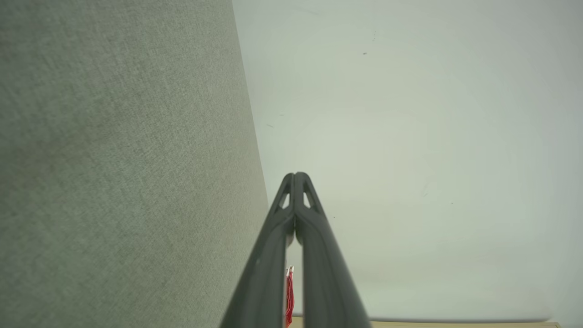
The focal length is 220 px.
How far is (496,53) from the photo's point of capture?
400 mm

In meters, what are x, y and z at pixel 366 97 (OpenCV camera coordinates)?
(0.159, -0.159, 0.462)

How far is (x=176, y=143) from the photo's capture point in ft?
0.655

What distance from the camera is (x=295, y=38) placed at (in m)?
0.436

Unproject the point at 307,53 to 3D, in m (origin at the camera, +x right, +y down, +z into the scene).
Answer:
(0.033, -0.243, 0.446)

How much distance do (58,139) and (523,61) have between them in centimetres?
66.3

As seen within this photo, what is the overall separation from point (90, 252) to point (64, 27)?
12.5 cm

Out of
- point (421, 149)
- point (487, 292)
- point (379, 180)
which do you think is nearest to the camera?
point (421, 149)

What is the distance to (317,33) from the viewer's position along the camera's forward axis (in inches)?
16.80

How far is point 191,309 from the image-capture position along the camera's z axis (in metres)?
0.232

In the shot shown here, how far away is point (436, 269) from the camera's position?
651mm

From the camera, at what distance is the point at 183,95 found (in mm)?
208

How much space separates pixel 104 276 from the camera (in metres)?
0.137

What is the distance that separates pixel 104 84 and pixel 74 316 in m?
0.138

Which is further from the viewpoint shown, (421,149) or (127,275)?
(421,149)

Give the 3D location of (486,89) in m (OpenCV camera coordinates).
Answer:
(0.391, -0.167, 0.427)

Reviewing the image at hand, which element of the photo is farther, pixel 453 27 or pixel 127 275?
pixel 453 27

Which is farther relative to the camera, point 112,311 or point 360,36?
point 360,36

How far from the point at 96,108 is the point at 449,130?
574 millimetres

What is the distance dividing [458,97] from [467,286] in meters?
0.593

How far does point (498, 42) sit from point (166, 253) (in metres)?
0.621

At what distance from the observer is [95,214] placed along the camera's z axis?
0.426 ft

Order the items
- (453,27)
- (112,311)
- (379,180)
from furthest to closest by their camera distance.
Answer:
(379,180) → (453,27) → (112,311)
